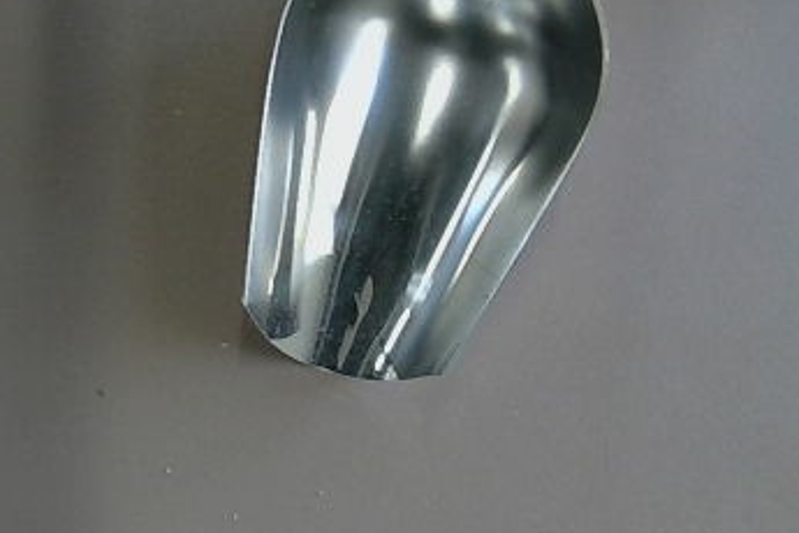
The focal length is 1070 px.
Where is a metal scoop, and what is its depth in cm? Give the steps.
Location: (441, 59)
Edge pixels: (280, 27), (595, 106)
Size in pixels = sqrt((595 - 280)^2 + (106 - 27)^2) = 325 px
Actual size ≈ 9.5 cm
Distance = focal length * actual size / size in pixels = 1070 * 9.5 / 325 = 31.3 cm
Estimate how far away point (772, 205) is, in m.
0.355
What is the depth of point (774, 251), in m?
0.355
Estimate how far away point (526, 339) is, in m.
0.352
